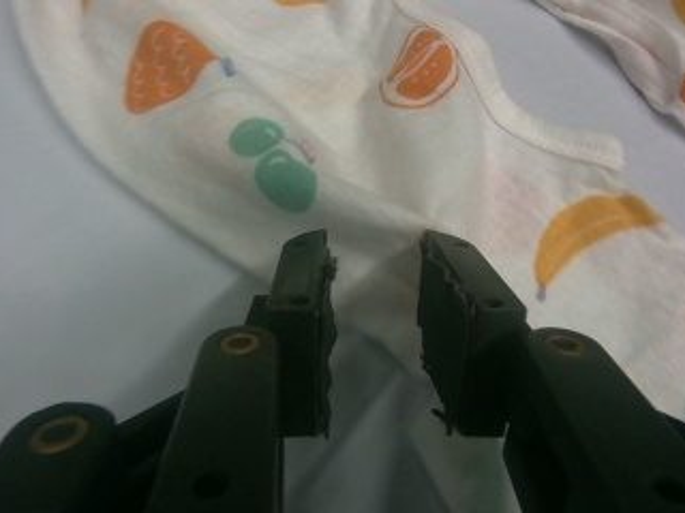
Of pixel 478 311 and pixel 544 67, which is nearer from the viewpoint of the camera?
pixel 478 311

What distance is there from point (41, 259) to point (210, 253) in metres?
0.046

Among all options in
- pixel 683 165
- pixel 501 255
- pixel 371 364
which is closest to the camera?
pixel 371 364

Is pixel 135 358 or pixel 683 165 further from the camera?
pixel 683 165

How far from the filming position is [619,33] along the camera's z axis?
0.189 metres

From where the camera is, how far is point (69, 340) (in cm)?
10.9

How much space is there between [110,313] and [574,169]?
143 millimetres

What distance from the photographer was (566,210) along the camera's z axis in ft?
0.473

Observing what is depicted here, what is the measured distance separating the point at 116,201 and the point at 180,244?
23mm

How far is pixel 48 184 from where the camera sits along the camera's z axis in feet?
0.406

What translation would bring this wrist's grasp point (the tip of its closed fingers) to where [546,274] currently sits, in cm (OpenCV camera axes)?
(5.2, -0.2, 2.3)

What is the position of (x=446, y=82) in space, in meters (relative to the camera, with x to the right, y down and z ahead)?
(0.029, -0.049, 0.131)

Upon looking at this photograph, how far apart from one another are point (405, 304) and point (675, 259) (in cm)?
9.7

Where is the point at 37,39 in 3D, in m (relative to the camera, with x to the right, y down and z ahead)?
(-0.093, -0.066, 0.138)

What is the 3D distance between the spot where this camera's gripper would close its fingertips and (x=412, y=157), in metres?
0.037

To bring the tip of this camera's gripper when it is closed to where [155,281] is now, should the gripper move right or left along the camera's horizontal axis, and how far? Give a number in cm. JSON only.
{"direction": "left", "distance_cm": 5.5}

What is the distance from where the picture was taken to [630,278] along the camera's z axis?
0.140m

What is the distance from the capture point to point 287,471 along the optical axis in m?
0.105

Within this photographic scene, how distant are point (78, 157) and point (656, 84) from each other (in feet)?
0.664

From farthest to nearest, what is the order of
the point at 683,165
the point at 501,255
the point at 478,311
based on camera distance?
the point at 683,165
the point at 501,255
the point at 478,311

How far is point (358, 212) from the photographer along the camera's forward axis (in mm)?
109

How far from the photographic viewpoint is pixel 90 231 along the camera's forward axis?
0.120 m

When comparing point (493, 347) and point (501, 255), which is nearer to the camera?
point (493, 347)

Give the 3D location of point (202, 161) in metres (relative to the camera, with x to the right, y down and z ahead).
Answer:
(-0.034, -0.023, 0.113)

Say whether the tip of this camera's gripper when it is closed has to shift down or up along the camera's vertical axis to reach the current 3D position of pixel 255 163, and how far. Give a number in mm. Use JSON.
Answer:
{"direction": "up", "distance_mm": 30}

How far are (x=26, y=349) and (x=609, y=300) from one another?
15.5cm

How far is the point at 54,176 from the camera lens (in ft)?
0.410
